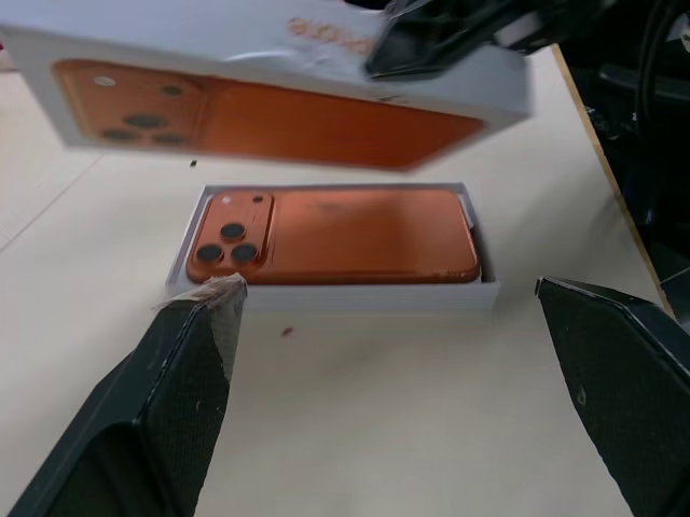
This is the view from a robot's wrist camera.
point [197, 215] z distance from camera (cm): 28.2
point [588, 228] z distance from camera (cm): 27.5
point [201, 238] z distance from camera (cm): 25.0
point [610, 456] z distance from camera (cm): 7.5
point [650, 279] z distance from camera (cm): 24.3
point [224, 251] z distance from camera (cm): 24.1
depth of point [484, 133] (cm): 20.8
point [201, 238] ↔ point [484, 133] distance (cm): 16.6
